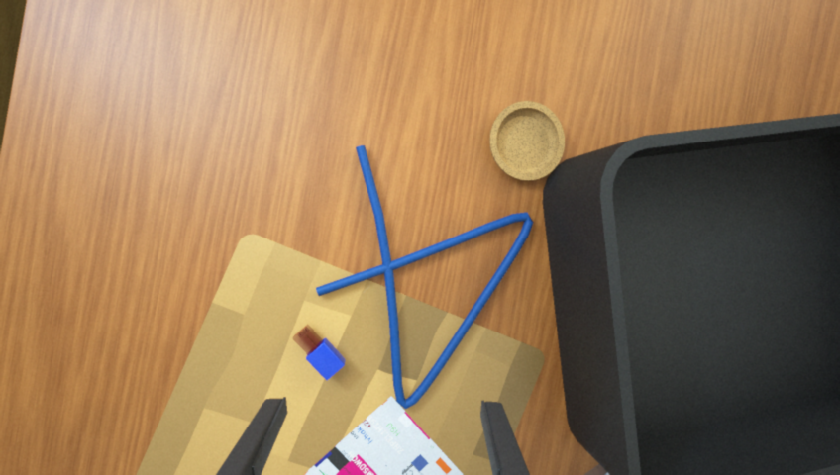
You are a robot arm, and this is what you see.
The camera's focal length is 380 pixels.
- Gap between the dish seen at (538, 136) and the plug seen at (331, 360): 16.6 cm
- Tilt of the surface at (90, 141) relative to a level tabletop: 0 deg
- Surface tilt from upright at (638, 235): 90 deg
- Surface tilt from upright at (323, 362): 90 deg
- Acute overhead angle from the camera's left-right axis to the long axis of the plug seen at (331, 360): 50 deg
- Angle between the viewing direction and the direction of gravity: 9 deg
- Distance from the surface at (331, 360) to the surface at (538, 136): 21.0 cm
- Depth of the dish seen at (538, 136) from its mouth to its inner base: 0.7 cm
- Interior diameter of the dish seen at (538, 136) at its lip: 4.6 cm
